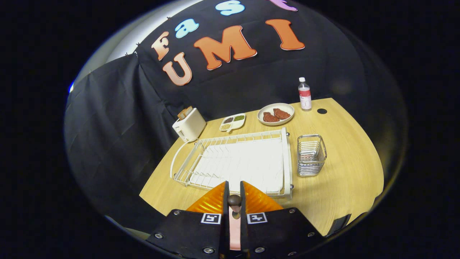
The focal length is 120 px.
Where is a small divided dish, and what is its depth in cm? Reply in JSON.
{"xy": [235, 121], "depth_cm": 65.2}
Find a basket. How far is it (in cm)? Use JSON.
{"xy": [312, 155], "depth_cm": 29.9}
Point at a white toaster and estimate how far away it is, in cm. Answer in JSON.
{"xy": [189, 127], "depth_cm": 65.5}
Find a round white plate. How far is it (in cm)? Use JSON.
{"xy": [285, 107], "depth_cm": 56.9}
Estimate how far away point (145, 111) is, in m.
0.895
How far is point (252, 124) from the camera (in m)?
0.593
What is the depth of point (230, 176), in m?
0.375
